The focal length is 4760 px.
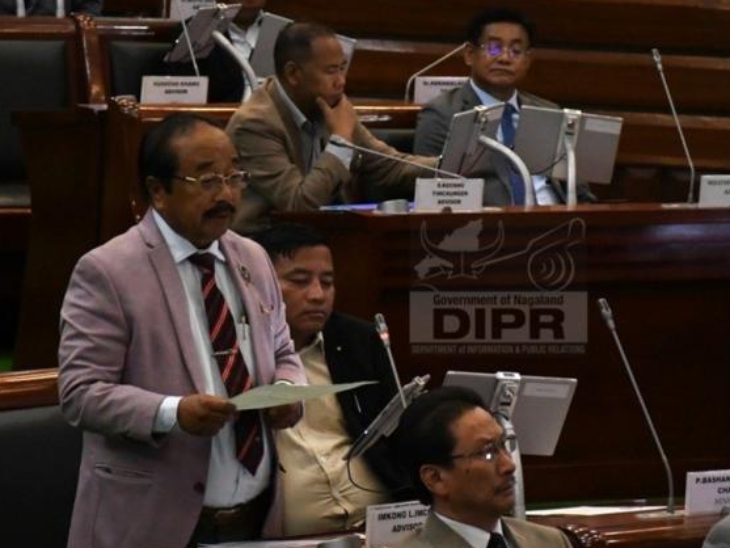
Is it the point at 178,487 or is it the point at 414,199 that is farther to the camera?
the point at 414,199

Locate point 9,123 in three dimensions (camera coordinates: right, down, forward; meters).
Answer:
(-0.90, -0.38, 12.09)

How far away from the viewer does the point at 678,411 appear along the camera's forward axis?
9.94 metres

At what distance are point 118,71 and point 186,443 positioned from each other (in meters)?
6.16

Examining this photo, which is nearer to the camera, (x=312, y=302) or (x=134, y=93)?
(x=312, y=302)

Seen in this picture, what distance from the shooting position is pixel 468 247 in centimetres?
926

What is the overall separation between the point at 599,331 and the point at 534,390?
2803mm

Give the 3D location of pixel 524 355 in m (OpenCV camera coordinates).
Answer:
(0.32, 0.16, 9.49)

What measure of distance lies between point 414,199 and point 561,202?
1.53 meters

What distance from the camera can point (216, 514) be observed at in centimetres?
644

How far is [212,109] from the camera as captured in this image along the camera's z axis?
11.0 m

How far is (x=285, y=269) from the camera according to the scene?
23.6 ft

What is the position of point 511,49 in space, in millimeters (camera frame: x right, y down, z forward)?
(337, -516, 10929)

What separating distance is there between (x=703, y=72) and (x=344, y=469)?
6.91 meters

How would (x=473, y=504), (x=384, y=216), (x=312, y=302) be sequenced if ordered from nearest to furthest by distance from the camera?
(x=473, y=504)
(x=312, y=302)
(x=384, y=216)

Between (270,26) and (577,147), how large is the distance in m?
1.92

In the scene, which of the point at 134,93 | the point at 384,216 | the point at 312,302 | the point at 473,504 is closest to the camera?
the point at 473,504

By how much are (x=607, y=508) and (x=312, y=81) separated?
282 centimetres

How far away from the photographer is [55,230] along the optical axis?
36.0 feet

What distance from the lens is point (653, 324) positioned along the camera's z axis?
9.87 metres

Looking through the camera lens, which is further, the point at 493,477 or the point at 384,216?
the point at 384,216

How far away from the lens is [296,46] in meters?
9.69

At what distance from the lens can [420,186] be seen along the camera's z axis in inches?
362
